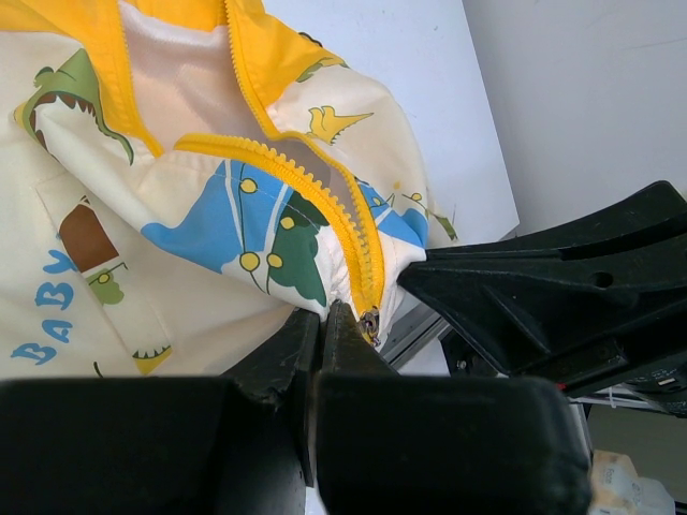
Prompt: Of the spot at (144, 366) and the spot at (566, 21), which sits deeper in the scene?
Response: The spot at (566, 21) lies farther out.

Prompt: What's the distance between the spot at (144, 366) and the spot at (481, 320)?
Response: Approximately 168 mm.

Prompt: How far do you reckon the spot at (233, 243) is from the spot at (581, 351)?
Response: Around 154 mm, point to point.

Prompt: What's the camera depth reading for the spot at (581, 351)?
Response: 184 mm.

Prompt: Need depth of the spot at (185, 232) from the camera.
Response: Approximately 149 mm.

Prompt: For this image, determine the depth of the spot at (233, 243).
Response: Somewhere near 141 mm.

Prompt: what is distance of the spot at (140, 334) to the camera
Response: Depth: 214 mm.

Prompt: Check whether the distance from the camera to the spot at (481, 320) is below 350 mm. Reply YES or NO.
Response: YES.

